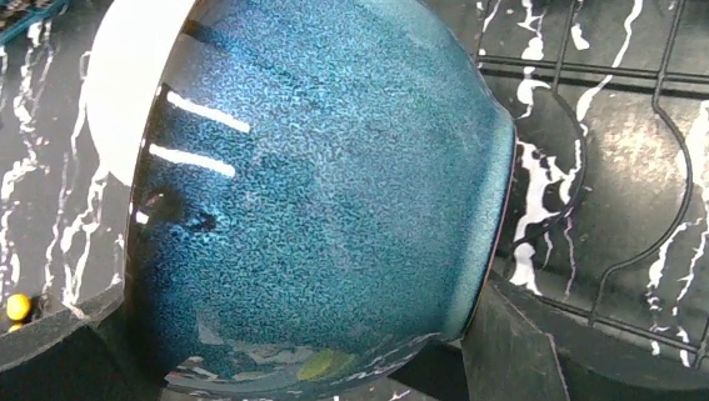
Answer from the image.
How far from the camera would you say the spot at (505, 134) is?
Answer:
about 122 mm
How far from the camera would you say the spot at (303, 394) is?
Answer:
about 117 mm
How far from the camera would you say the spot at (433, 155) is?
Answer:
about 106 mm
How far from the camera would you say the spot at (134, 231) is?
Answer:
about 97 mm
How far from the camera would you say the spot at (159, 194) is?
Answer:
about 93 mm
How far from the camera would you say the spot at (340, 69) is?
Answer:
about 100 mm
